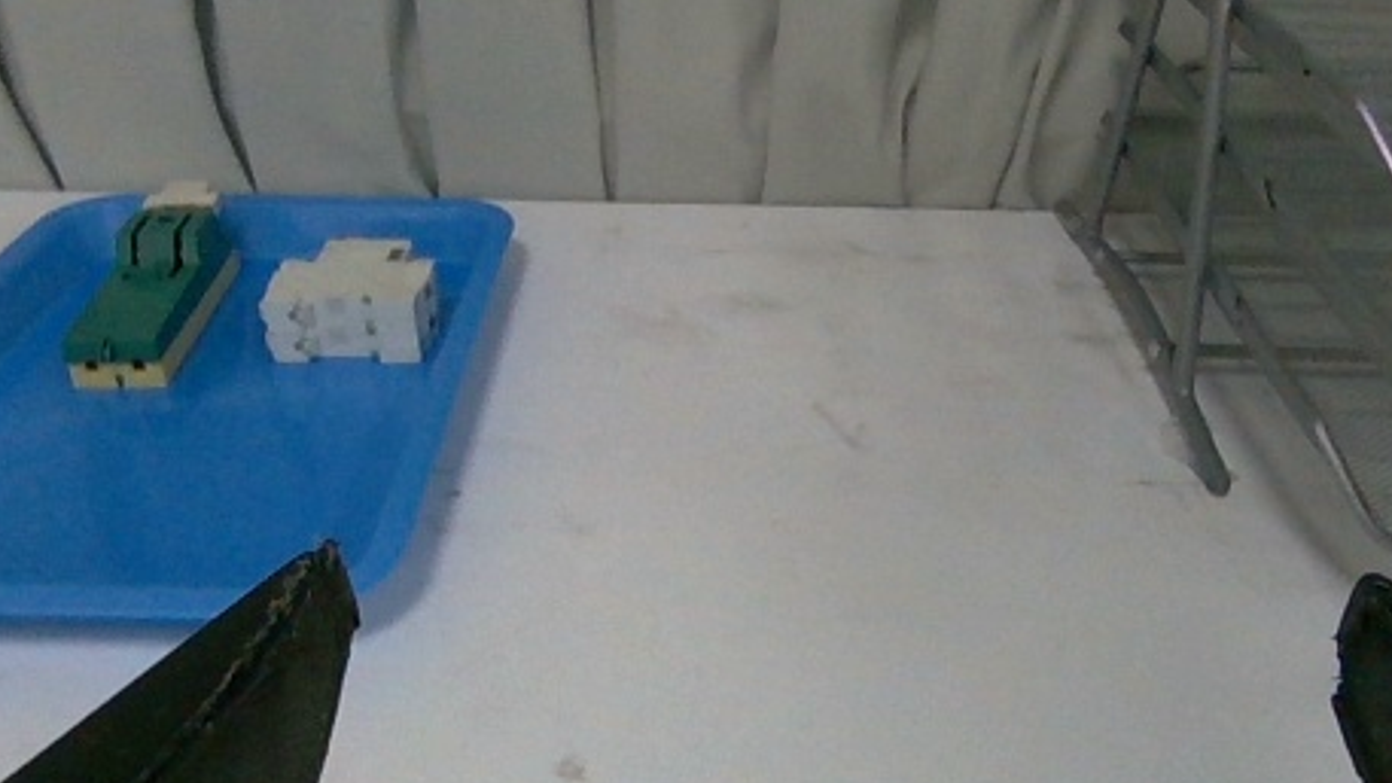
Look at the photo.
Question: Judging by the image, how wide do you think the white blocky component at (363, 297) is (centimetres)?
Answer: Approx. 8.2 cm.

